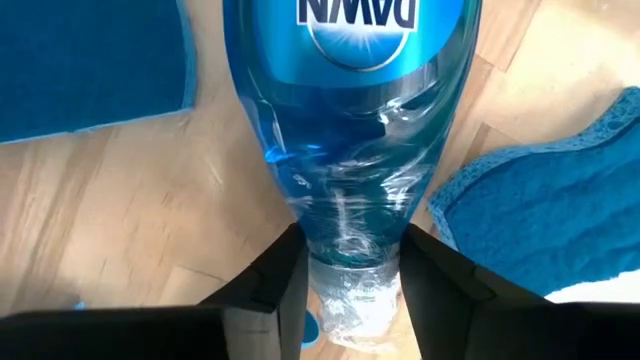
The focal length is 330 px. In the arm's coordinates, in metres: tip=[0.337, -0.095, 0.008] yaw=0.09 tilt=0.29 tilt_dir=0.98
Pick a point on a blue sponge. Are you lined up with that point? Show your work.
Blue sponge: at (536, 209)
Where the gripper would land: (358, 236)
Offset right in the image ≈ 0.074 m
Offset up in the image ≈ 0.005 m
Image right, in the arm's axes = (cos(yaw), sin(yaw)) = (cos(0.09), sin(0.09)) = (0.996, 0.090)
Image up, in the arm's axes = (-sin(yaw), cos(yaw)) = (-0.090, 0.996)
Move = offset right · image right + offset up · image up = 0.074 · (0.996, 0.090) + 0.005 · (-0.090, 0.996) = (0.073, 0.012) m
Goal = tip + move = (0.337, -0.095) + (0.073, 0.012) = (0.410, -0.083) m
Distance to move = √(0.073² + 0.012²) = 0.074 m
Lined up (within 0.02 m)? 0.074 ≥ 0.02, so no
